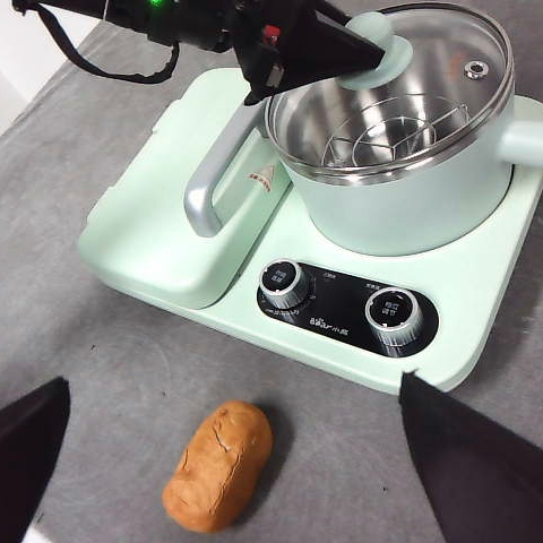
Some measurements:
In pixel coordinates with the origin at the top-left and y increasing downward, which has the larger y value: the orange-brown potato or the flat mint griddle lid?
the orange-brown potato
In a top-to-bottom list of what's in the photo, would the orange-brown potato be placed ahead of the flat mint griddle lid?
no
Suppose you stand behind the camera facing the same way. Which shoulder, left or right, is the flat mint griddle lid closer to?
left
